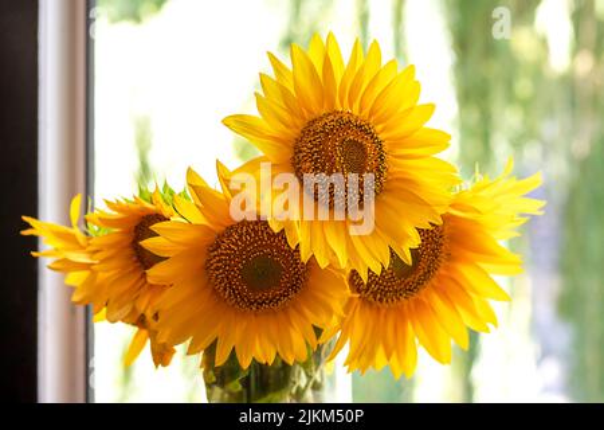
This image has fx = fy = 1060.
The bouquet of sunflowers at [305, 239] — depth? Its depth is about 28.1 in.
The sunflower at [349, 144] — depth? Its depth is about 28.4 in.
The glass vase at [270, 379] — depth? Its depth is about 31.2 in.
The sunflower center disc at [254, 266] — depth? Its depth is about 29.6 in.
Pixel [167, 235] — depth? Its depth is about 28.8 in.
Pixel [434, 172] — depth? Its depth is about 28.5 in.
